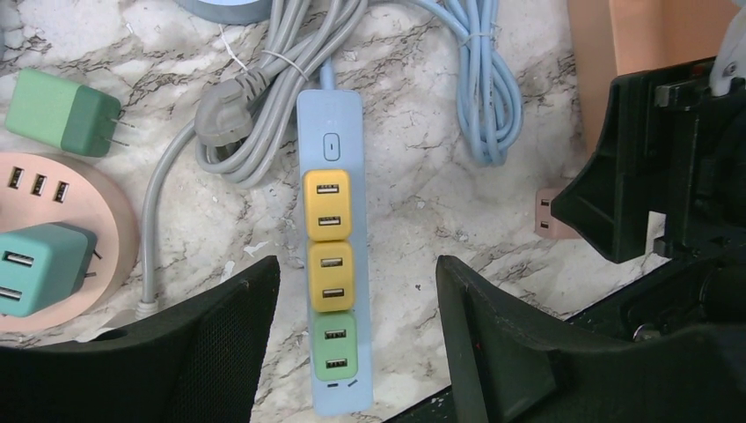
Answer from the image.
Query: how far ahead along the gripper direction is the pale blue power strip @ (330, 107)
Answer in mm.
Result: 137 mm more.
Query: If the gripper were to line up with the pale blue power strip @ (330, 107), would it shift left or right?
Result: I'd say left.
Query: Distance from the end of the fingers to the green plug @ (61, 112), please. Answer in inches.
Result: 8.3 in from the fingertips.
